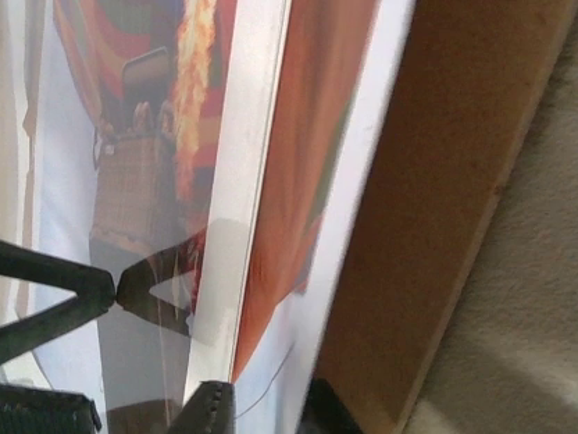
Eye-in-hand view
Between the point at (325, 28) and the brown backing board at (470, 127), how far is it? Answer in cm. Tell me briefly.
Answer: About 3.5 cm apart.
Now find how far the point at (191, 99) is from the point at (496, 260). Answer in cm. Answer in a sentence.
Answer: The distance is about 10.0 cm.
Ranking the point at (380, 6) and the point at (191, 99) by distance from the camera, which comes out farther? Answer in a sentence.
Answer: The point at (191, 99) sits farther back.
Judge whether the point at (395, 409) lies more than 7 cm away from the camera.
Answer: yep
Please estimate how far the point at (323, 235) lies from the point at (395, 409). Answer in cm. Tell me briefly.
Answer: Looks like 3.5 cm.
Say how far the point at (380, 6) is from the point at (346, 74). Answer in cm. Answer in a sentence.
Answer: I'd say 1.3 cm.
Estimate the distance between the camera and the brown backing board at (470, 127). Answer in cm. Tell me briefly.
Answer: Somewhere near 8.8 cm.
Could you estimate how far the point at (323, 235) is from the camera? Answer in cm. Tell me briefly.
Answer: Maybe 10.3 cm.
